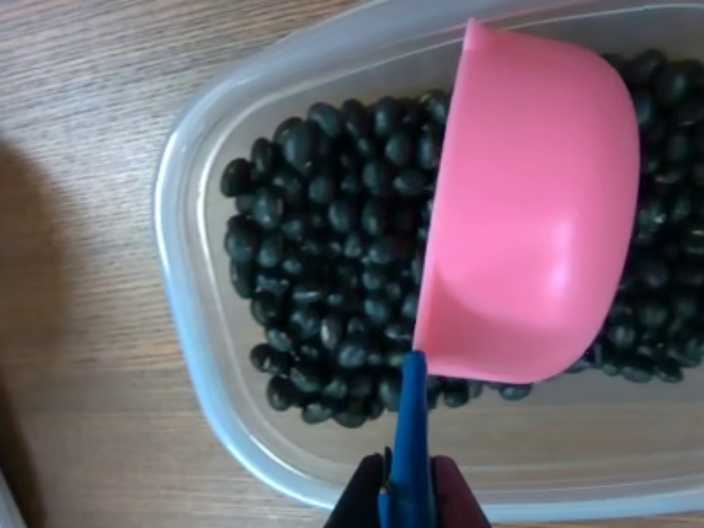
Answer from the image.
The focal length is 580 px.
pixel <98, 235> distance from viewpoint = 25 cm
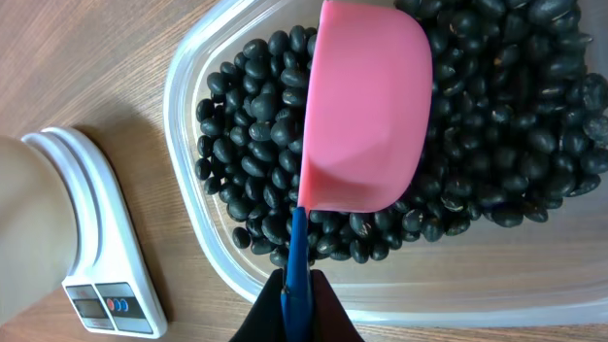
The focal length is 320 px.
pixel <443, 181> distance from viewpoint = 12 cm
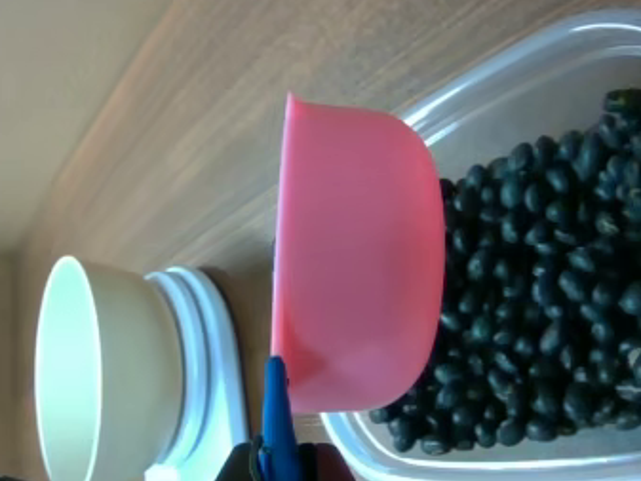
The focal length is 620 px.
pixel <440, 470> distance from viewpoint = 18 cm
